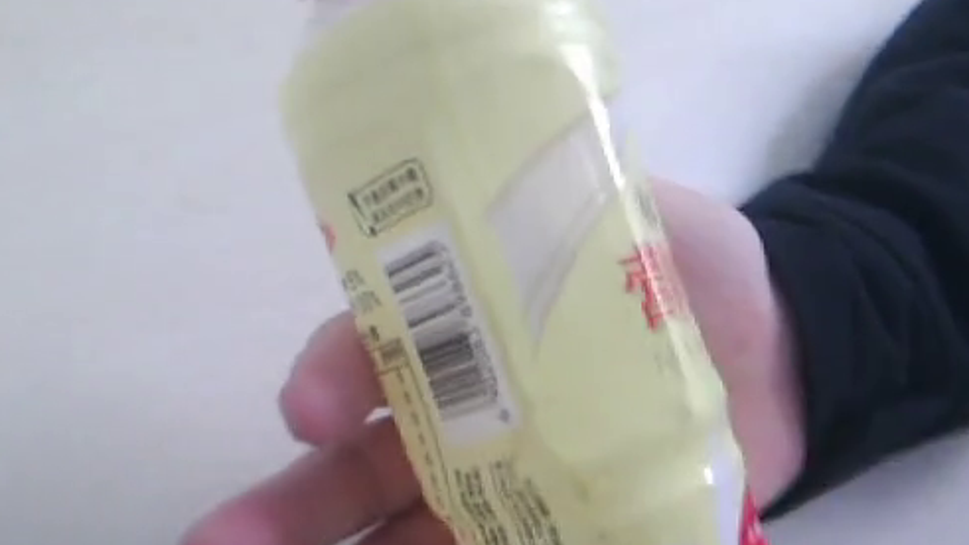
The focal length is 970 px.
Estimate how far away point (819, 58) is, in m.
0.450
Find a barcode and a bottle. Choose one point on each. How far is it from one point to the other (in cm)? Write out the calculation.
Barcode: at (427, 283), depth ≈ 12.6 cm
Bottle: at (484, 208), depth ≈ 12.1 cm
Offset across the image ≈ 1.2 cm
Depth offset = 12.6 - 12.1 = 0.5 cm
Total distance = √(offset across the image² + depth offset²) = √(1.2² + 0.5²) = 1.3 cm
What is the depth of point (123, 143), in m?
0.283
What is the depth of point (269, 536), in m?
0.174
